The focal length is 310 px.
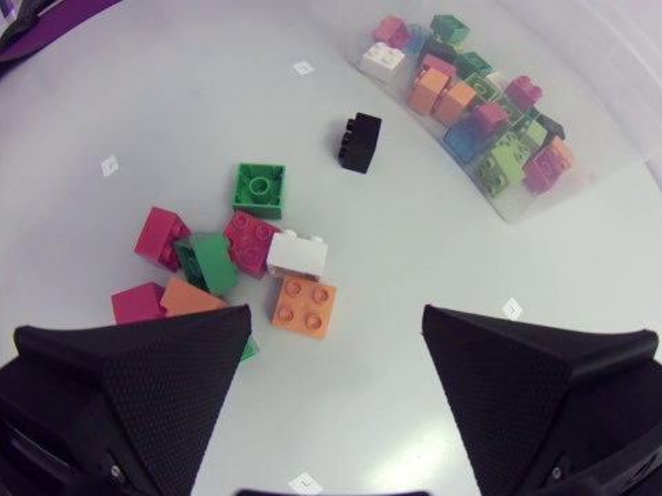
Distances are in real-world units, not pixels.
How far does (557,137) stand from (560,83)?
36 millimetres

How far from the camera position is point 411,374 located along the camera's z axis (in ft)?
0.623

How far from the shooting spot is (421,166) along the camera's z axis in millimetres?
241

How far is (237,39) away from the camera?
0.272 metres

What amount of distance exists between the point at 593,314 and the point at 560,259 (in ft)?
0.231

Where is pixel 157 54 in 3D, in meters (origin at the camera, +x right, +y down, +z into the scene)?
(-0.193, -0.209, 0.257)

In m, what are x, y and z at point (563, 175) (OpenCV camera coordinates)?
(0.147, -0.044, 0.155)

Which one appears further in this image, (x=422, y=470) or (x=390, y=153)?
(x=390, y=153)

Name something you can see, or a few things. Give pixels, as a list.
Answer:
- container [629,124]
- green brick [250,350]

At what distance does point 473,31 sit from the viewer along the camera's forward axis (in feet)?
0.465

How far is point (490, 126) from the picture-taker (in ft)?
0.612

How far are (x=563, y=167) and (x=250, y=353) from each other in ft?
0.704

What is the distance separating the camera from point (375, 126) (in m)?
0.208

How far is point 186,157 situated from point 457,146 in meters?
0.217

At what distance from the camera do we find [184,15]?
0.930ft

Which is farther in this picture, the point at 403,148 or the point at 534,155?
the point at 403,148

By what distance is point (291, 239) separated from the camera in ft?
0.578

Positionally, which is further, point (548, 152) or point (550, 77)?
point (548, 152)
